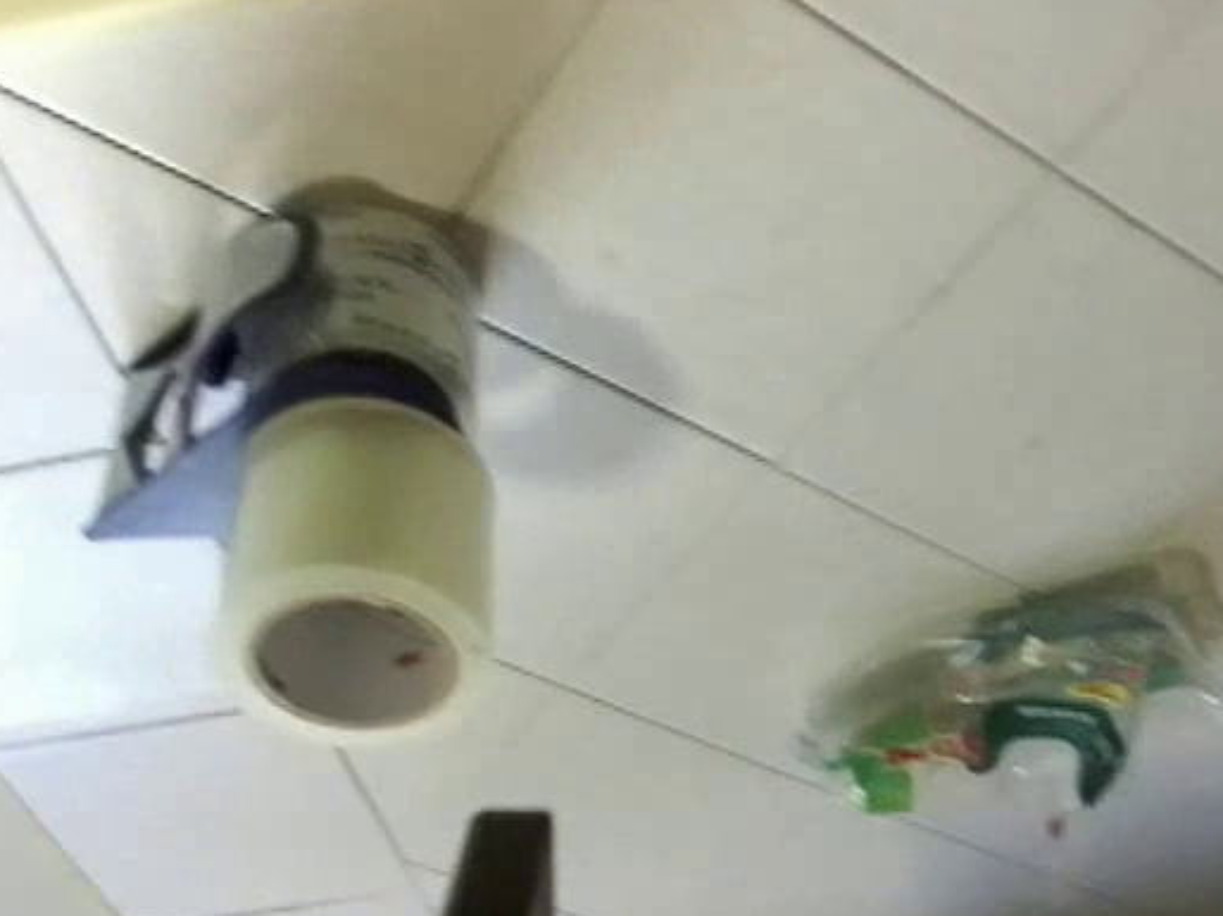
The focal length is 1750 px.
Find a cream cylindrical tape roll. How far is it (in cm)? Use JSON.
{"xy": [358, 550], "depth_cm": 34.5}
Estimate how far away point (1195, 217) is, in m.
0.413
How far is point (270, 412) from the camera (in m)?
0.372
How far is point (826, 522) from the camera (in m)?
0.485
